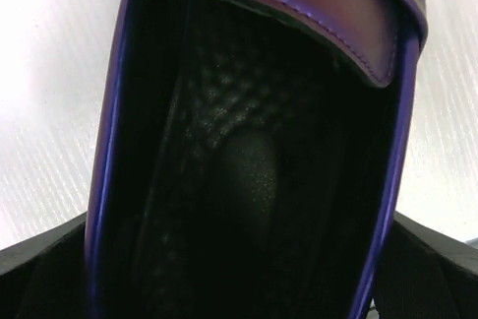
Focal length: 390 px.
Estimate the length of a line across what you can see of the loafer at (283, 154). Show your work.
Physical span ≈ 7.7 cm
Edges: (95, 154), (404, 154)
Apparent span = 404 − 95 = 309 px
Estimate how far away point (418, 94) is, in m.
0.17
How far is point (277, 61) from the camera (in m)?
0.13
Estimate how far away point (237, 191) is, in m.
0.13
